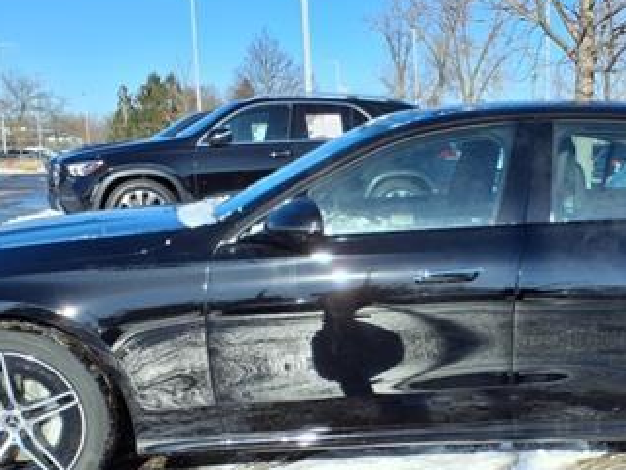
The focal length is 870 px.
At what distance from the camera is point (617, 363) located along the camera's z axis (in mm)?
3309

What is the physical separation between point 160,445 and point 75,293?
672 millimetres

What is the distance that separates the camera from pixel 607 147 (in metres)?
3.50

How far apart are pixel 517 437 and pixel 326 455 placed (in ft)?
3.26

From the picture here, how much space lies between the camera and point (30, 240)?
3.71 meters

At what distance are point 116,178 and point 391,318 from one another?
692 centimetres

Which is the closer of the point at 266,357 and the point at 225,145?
the point at 266,357

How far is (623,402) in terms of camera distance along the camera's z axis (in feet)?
11.0

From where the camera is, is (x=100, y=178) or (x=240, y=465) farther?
(x=100, y=178)

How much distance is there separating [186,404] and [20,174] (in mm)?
48635

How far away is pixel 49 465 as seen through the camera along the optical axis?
11.5 ft

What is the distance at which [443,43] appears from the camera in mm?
25673

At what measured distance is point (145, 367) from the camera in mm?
3418

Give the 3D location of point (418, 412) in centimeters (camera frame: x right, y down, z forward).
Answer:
(41, 70, 337)

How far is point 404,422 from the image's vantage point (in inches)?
133

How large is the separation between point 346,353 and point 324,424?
0.99 ft

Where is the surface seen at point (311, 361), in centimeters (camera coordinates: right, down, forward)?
(-1, 49, 336)

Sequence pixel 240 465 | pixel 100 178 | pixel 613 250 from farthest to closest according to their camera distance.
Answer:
1. pixel 100 178
2. pixel 240 465
3. pixel 613 250

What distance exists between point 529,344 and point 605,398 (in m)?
0.40

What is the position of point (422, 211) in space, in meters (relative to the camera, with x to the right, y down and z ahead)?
(0.44, -0.09, 3.46)

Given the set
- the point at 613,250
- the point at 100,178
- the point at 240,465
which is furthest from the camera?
the point at 100,178

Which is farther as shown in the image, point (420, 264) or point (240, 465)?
point (240, 465)

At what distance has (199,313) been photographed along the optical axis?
3.39 meters
